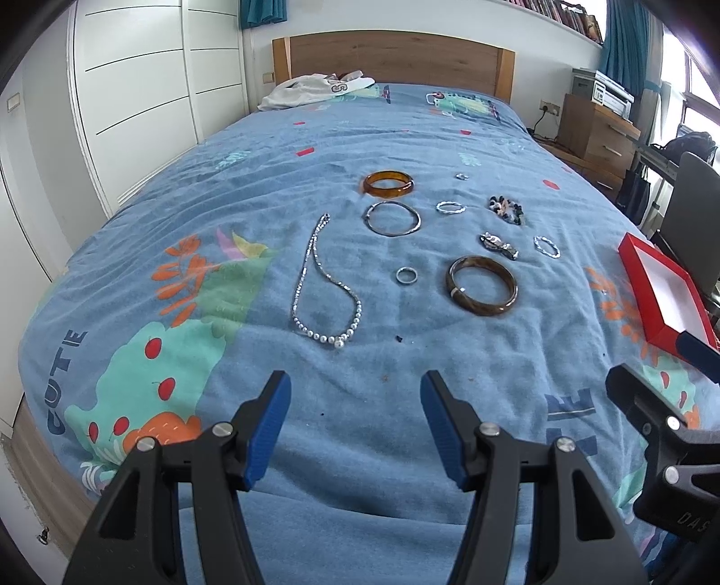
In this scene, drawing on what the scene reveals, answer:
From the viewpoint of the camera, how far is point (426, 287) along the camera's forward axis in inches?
9.91

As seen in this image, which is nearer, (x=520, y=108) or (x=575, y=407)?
(x=575, y=407)

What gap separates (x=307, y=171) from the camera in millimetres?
416

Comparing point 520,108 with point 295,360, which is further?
point 520,108

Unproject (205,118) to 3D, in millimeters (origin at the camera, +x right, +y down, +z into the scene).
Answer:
(-862, -1055, 1146)

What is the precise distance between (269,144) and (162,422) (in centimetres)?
63.4

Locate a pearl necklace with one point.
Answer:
(324, 288)

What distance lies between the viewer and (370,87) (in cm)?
113.6

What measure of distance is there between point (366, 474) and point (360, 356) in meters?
0.091

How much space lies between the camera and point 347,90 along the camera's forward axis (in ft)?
3.595

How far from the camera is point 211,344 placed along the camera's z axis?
0.705 ft

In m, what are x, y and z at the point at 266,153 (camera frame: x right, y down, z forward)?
(-0.189, -0.312, 0.497)

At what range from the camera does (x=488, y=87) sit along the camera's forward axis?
3.959 feet

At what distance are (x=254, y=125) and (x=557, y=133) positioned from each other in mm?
2000

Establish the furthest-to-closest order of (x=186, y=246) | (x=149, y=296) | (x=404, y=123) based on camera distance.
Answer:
(x=404, y=123)
(x=186, y=246)
(x=149, y=296)

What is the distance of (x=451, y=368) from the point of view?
7.70 inches

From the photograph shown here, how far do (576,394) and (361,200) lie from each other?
13.24 inches

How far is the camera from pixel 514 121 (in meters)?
1.020

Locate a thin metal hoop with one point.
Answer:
(393, 218)
